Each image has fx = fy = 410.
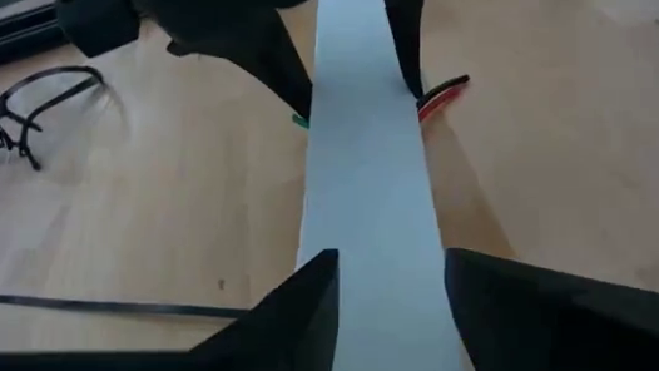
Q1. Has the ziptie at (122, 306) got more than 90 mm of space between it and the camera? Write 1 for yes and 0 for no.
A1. 1

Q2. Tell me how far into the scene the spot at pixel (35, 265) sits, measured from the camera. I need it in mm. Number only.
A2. 261

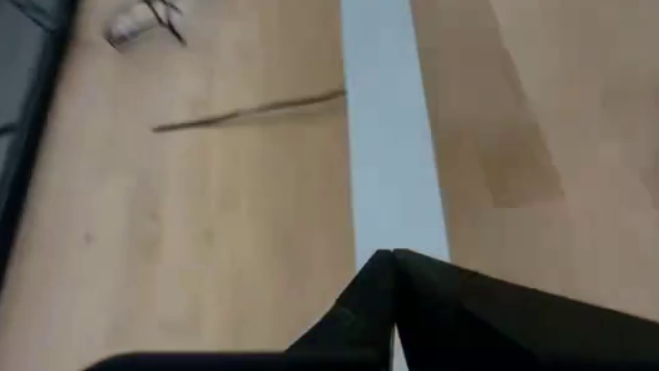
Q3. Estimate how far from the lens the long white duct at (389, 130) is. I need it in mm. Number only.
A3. 240

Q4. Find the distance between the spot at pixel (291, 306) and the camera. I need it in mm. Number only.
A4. 276

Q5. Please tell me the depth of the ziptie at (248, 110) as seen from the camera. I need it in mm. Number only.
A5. 369

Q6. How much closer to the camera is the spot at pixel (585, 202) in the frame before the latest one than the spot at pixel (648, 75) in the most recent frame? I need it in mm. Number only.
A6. 70

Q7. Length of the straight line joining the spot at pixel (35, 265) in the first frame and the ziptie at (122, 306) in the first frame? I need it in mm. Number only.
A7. 81

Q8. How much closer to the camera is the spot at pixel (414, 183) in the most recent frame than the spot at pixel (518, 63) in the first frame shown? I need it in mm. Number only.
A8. 34

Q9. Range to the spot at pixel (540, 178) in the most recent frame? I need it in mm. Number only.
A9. 250

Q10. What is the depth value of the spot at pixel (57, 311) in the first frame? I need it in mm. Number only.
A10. 233

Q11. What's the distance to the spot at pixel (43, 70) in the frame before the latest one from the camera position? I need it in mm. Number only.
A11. 433

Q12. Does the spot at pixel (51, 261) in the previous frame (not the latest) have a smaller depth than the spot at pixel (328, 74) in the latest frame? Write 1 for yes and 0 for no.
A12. 1

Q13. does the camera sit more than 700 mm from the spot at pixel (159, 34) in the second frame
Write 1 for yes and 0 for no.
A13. 0

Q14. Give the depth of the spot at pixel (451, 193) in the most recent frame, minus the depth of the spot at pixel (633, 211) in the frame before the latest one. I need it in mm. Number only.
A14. 95

